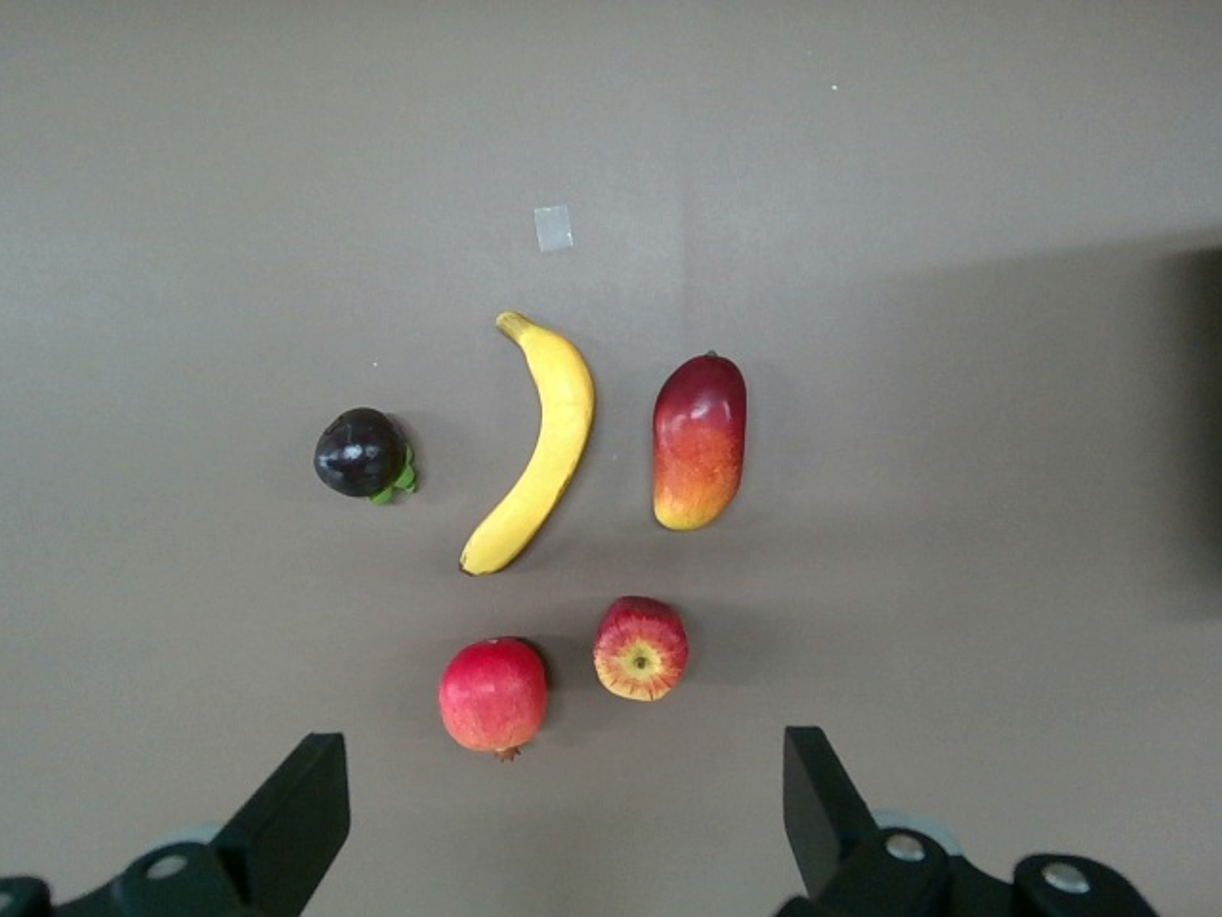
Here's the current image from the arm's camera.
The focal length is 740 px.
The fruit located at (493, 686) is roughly 0.077 metres across.
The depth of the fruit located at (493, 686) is 0.507 metres.
